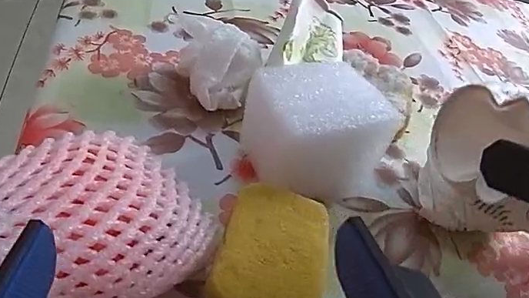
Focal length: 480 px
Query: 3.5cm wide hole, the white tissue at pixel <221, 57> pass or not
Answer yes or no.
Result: No.
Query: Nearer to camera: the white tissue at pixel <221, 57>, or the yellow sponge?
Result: Between the yellow sponge and the white tissue at pixel <221, 57>, the nearer to the camera turns out to be the yellow sponge.
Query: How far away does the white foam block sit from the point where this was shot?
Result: The distance from the camera to the white foam block is 22.1cm.
